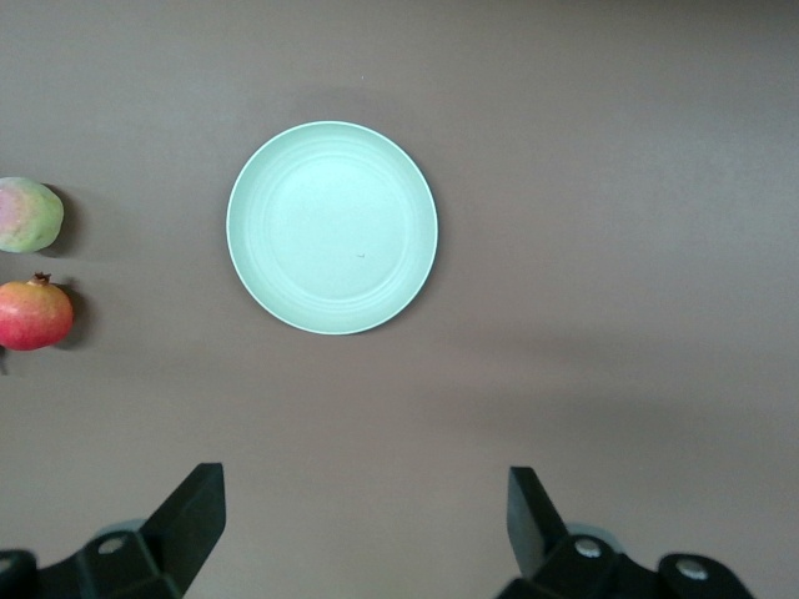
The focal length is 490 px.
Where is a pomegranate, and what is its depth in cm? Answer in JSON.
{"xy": [34, 308], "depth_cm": 50.3}
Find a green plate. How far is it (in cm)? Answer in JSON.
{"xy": [333, 224], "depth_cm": 53.8}
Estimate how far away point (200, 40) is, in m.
0.511
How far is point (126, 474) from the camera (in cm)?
60.3
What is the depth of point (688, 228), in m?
0.536
